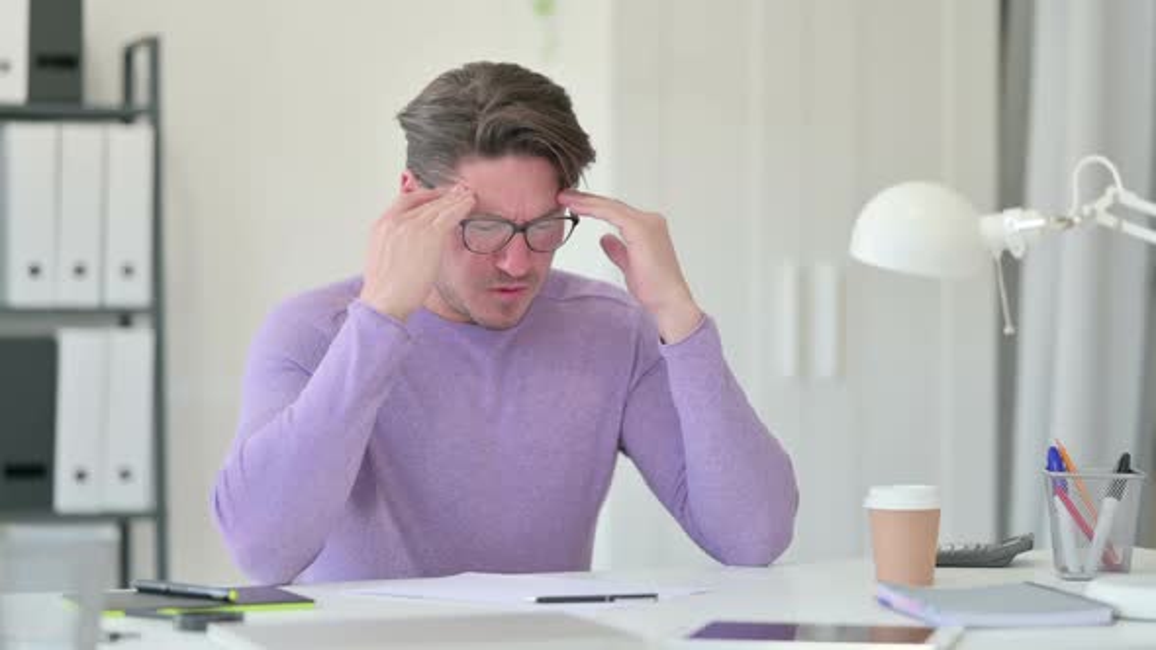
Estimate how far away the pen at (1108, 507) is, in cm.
371.3
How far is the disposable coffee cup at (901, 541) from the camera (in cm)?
367.5
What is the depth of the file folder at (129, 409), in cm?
514.9
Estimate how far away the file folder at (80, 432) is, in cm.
512.5
